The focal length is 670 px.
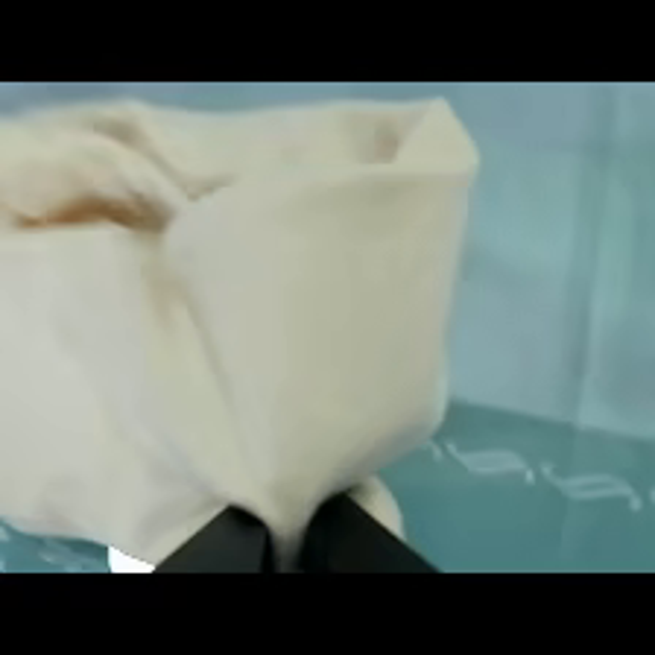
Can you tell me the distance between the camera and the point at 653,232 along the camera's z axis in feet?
0.65

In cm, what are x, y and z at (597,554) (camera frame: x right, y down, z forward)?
(10.4, 6.3, 22.4)

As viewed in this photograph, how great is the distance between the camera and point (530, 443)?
8.98 inches

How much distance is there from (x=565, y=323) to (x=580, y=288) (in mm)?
12

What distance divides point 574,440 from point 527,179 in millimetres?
86

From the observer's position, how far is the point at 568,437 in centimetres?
22.1

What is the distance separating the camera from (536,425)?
22.6 cm

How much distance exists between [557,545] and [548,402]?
50 mm

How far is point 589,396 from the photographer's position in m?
0.21

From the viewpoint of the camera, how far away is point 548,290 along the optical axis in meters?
0.22

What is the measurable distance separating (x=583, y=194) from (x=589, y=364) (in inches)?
2.08

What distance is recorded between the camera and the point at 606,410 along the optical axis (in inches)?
8.39

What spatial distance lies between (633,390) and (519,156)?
0.268ft

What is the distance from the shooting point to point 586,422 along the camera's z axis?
0.712 feet

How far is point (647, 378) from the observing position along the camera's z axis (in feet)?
0.67

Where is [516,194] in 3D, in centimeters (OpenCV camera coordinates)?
(7.5, -5.5, 21.6)

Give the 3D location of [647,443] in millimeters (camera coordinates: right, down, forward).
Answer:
(113, 25, 208)

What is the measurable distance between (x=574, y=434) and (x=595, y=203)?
7.4cm
